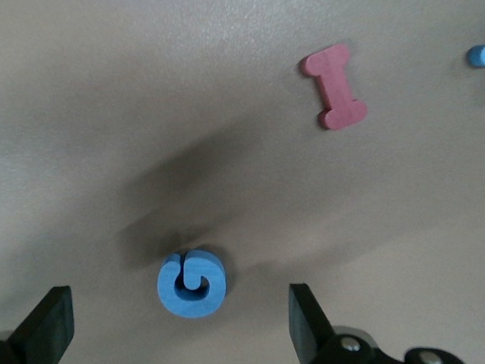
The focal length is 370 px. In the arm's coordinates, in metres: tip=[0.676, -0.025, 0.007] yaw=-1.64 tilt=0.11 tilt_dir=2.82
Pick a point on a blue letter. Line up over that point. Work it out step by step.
Blue letter: pixel (192, 283)
Going straight down, the gripper lands at: (183, 282)
Offset right in the image: about 0.004 m
Offset up in the image: about -0.001 m
Image right, in the arm's axes = (cos(yaw), sin(yaw)) = (cos(-1.64), sin(-1.64)) = (-0.069, -0.998)
Image up, in the arm's axes = (-sin(yaw), cos(yaw)) = (0.998, -0.069)
Move = offset right * image right + offset up * image up = 0.004 * (-0.069, -0.998) + (-0.001) * (0.998, -0.069) = (-0.001, -0.004) m
Target = tip + move = (0.676, -0.025) + (-0.001, -0.004) = (0.675, -0.029) m
Length of the move = sqrt((-0.001)^2 + (-0.004)^2) = 0.004 m
Lined up already (within 0.02 m)? 0.004 < 0.02, so yes
